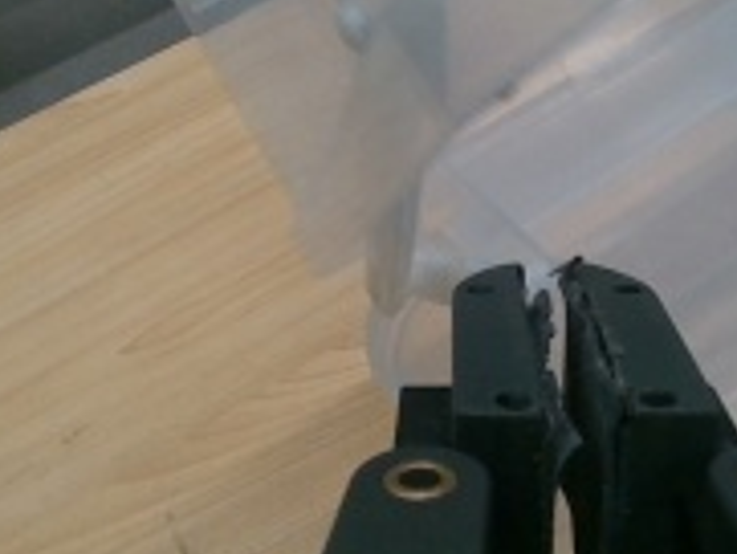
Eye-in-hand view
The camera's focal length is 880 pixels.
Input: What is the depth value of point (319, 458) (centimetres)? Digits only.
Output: 31.8
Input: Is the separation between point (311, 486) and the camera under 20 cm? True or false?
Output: false
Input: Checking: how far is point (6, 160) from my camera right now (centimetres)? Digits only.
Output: 46.4
